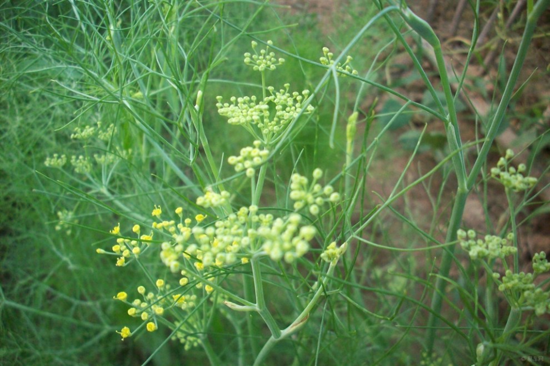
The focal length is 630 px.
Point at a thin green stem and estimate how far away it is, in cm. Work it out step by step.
Position in the image: (513, 228)
Opposite edges: (506, 187), (518, 272)
Size in the image = sqrt((518 - 506)^2 + (272 - 187)^2) = 86 px
Actual size: about 3.1 cm
Distance = focal length * actual size / size in the image = 630 * 3.1 / 86 = 22.7 cm
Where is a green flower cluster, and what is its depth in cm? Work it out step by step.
Position in the image: (232, 240)
Opposite edges: (102, 251), (315, 233)
Size in the image = sqrt((315 - 102)^2 + (251 - 233)^2) = 214 px
Actual size: about 6.9 cm
Distance = focal length * actual size / size in the image = 630 * 6.9 / 214 = 20.3 cm
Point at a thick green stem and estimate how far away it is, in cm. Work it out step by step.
Position in the image: (445, 264)
Opposite edges: (428, 351), (462, 190)
Size in the image = sqrt((462 - 428)^2 + (351 - 190)^2) = 165 px
Actual size: about 7.3 cm
Distance = focal length * actual size / size in the image = 630 * 7.3 / 165 = 27.9 cm
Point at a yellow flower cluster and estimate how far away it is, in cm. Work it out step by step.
Position in the image: (154, 304)
Opposite edges: (116, 332), (195, 295)
Size in the image = sqrt((195 - 116)^2 + (332 - 295)^2) = 87 px
Actual size: about 3.5 cm
Distance = focal length * actual size / size in the image = 630 * 3.5 / 87 = 25.3 cm
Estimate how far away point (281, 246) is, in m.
0.183
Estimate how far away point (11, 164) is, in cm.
38.2
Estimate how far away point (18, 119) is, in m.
0.383
